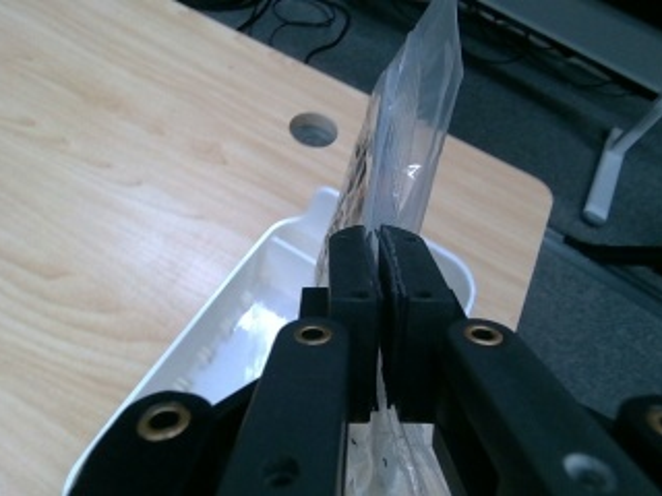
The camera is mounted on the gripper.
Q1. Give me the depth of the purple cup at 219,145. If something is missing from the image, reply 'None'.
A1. None

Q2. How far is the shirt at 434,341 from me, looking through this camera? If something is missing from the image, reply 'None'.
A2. None

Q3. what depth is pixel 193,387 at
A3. 304 mm

